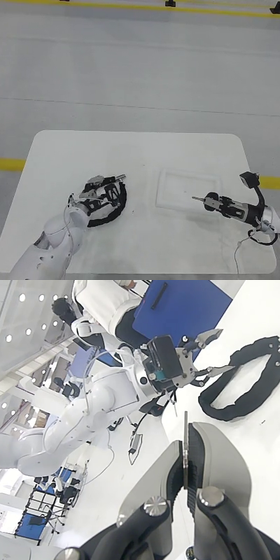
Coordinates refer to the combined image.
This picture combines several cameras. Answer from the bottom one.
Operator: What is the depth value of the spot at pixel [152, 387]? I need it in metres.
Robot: 0.472 m.
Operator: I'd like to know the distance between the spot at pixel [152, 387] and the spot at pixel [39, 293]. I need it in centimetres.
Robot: 737.2 cm.
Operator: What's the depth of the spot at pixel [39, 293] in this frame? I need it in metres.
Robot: 6.636 m.
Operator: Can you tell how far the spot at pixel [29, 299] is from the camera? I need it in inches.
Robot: 252.9 in.
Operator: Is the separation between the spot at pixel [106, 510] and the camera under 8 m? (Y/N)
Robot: Y.
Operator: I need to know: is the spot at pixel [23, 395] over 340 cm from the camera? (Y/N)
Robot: Y.
